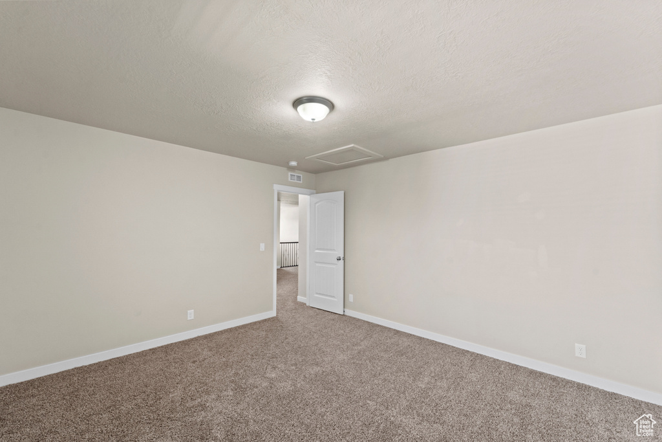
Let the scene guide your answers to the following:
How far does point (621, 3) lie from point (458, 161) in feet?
7.51

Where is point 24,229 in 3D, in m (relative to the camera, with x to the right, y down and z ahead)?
(-2.86, 0.08, 2.69)

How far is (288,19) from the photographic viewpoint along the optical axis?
1.49m

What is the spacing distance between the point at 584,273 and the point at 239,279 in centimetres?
410

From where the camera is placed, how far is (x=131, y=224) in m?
3.33

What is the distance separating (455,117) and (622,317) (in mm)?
2310

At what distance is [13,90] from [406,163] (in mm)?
4027

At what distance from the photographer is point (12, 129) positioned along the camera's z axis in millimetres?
2635

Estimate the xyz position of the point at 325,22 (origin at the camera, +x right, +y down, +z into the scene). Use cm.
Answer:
(-3, -104, 151)

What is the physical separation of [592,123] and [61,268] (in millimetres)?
5328

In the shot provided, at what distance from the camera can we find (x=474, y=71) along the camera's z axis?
1.94 metres

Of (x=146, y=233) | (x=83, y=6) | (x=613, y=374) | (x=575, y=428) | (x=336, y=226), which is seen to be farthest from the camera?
(x=336, y=226)

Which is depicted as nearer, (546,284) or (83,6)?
(83,6)

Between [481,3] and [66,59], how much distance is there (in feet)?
8.03

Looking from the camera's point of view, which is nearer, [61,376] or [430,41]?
[430,41]

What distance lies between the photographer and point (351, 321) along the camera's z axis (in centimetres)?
449

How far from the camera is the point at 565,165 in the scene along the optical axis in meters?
2.86

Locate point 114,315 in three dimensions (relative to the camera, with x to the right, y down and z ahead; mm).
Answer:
(-2381, 1039, 3178)

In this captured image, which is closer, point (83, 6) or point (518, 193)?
point (83, 6)

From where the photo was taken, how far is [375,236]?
4.51 m

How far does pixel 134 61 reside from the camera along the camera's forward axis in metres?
1.86

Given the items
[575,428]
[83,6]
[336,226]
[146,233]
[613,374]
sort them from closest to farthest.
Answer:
1. [83,6]
2. [575,428]
3. [613,374]
4. [146,233]
5. [336,226]

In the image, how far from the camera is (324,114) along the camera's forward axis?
7.91ft
